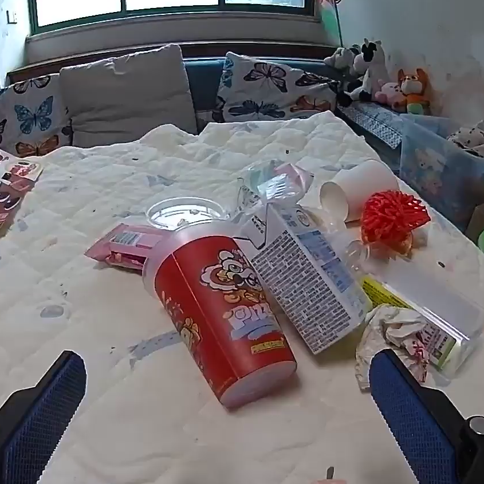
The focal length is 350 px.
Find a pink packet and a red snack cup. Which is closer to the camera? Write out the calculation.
Pink packet: at (125, 246), depth ≈ 33.4 cm
Red snack cup: at (208, 287), depth ≈ 22.9 cm
Depths: 22.9 < 33.4
Closer to the camera: red snack cup
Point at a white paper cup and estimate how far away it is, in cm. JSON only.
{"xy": [345, 194], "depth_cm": 37.9}
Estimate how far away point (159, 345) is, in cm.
27.5
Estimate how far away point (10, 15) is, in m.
1.48
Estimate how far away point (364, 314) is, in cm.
23.8
